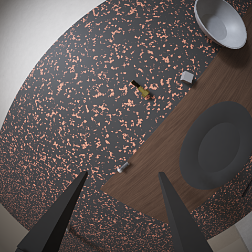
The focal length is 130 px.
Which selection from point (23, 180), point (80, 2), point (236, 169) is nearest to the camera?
point (236, 169)

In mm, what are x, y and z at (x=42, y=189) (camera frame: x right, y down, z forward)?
(-268, 201, 314)

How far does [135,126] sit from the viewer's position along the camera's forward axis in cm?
23.6

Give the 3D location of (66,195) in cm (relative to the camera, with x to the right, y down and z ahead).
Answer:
(-4.4, 5.0, 7.7)

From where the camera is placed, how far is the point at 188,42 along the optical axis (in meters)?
0.185

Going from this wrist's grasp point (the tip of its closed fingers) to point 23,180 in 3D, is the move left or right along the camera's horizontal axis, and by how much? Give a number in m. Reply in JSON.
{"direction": "left", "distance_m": 0.356}

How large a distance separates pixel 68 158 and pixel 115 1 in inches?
14.00

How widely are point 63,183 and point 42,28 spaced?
1.428 metres

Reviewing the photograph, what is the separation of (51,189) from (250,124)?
0.554 meters

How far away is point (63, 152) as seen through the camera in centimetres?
26.6

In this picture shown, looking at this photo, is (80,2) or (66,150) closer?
(66,150)

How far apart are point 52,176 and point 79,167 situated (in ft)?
0.334

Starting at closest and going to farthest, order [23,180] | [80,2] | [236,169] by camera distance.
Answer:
[236,169]
[23,180]
[80,2]

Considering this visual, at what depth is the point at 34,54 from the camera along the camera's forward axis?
0.918 meters

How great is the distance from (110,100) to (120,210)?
0.283m

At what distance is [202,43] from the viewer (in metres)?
0.182

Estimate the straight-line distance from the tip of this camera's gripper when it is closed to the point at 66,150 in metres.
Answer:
0.198

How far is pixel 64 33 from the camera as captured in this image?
199mm

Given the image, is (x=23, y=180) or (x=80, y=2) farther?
(x=80, y=2)

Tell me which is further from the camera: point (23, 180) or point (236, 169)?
point (23, 180)

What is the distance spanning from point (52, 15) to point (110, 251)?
1869mm

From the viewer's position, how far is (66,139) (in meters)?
0.257

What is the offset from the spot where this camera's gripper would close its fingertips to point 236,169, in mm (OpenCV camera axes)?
(278, 65, 113)

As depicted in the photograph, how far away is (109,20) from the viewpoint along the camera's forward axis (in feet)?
0.615

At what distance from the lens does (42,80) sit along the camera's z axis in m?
0.229

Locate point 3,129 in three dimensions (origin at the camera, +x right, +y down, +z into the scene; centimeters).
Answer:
(-39.1, 0.9, 27.6)

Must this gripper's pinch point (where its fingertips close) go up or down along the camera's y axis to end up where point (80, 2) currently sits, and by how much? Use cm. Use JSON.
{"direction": "up", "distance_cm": 119.9}
